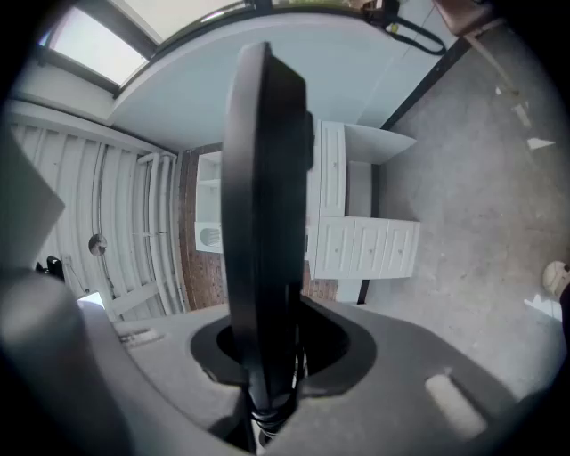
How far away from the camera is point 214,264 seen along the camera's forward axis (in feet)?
5.356

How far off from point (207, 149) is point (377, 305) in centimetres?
279.1

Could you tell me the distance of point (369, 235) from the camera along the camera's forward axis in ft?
2.463

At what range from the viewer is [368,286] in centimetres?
139.3

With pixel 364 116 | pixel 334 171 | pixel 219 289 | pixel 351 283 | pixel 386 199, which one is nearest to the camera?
pixel 334 171

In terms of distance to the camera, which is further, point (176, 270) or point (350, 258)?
point (176, 270)

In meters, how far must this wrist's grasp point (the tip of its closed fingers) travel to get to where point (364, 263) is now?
0.849

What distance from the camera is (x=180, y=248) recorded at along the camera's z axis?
1.686 meters

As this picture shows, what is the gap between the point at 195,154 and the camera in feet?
5.034

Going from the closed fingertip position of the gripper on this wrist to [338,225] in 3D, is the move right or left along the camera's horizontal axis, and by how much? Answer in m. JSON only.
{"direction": "right", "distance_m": 0.312}

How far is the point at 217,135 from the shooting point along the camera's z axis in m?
1.312

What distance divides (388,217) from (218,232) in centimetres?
164.0

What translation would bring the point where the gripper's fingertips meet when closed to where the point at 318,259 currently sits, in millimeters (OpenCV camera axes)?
(199, 134, 695)

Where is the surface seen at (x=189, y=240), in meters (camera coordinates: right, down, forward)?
(-1.375, 0.152, 1.649)

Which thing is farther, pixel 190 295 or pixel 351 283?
pixel 190 295

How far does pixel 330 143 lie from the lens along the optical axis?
2.325ft

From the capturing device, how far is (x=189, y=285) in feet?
5.683

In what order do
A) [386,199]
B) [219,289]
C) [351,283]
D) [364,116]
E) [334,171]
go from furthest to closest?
1. [219,289]
2. [351,283]
3. [386,199]
4. [364,116]
5. [334,171]

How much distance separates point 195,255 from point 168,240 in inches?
16.85

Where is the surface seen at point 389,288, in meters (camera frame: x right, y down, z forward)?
(0.936, 0.539, 0.998)

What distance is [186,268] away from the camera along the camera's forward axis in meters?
1.705

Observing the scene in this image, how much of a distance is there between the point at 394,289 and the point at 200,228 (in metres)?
1.910

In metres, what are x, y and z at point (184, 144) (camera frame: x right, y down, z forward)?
(-1.364, -1.128, 1.365)

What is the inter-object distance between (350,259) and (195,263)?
1.936 meters

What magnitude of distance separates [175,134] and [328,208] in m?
1.846

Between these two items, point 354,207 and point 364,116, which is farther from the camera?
point 354,207

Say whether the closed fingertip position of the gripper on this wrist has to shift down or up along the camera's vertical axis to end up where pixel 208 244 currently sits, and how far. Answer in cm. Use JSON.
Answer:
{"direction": "down", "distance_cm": 10.2}
